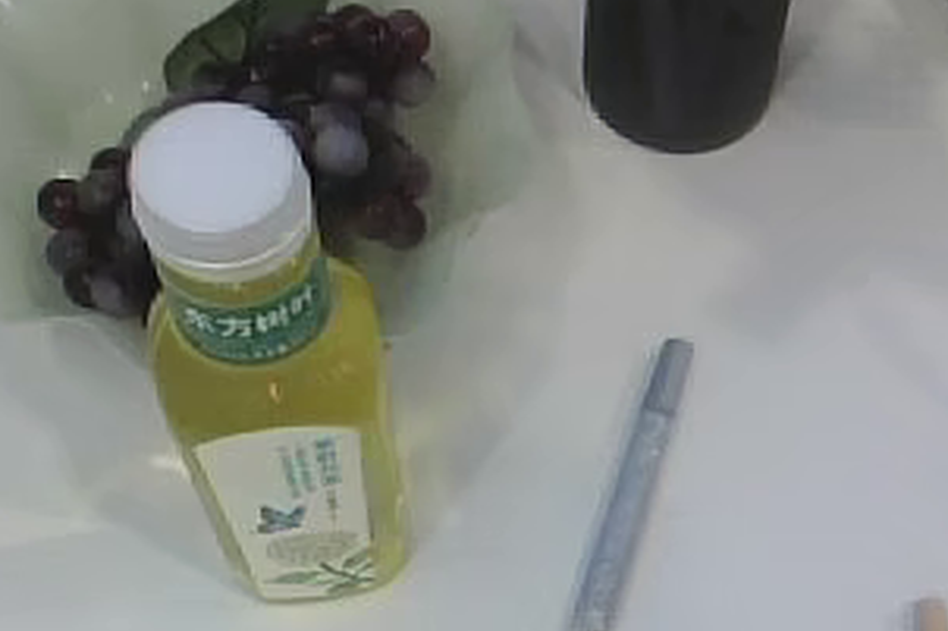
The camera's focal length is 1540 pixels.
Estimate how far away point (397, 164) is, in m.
0.551
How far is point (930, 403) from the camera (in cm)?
58.5
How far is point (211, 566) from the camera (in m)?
0.531
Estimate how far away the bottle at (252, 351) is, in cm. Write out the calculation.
True size ~ 6.1 cm
Edges: (151, 364), (382, 335)
Size in pixels = sqrt((382 - 151)**2 + (364 - 335)**2) = 233 px
Depth = focal length * true size / size in pixels = 1540 * 6.1 / 233 = 40.3 cm
